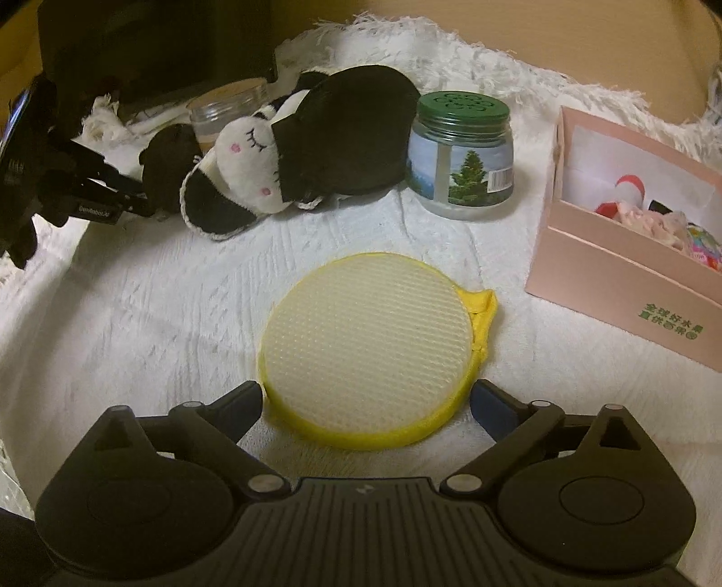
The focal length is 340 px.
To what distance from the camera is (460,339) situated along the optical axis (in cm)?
15.2

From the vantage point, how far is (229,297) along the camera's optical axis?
0.679 ft

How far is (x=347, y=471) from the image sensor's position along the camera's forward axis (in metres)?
0.14

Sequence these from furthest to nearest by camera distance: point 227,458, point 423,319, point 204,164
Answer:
point 204,164, point 423,319, point 227,458

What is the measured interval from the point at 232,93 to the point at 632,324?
0.33 meters

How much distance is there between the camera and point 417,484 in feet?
0.18

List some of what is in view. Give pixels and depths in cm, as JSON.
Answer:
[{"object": "black-and-white plush slipper", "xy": [307, 149], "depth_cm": 21.5}, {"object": "pink box", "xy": [631, 271], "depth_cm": 13.4}, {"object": "white cloth", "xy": [135, 306], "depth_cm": 21.1}, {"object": "green-lidded jar", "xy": [460, 153], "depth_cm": 19.1}]

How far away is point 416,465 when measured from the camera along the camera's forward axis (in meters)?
0.13

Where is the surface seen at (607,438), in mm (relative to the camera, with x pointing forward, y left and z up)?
(66, -63, -35)

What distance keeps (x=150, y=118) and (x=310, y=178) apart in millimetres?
410

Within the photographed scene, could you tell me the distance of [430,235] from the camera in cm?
22.7

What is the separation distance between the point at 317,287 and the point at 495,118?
0.508 feet

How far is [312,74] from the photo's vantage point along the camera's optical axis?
0.25 metres

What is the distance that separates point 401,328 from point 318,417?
0.06 meters

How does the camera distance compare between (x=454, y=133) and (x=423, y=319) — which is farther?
(x=454, y=133)

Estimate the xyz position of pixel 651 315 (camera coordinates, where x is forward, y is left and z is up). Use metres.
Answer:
(0.142, -0.164, -0.006)

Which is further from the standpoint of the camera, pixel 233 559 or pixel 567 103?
pixel 567 103

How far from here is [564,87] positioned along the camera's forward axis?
261mm
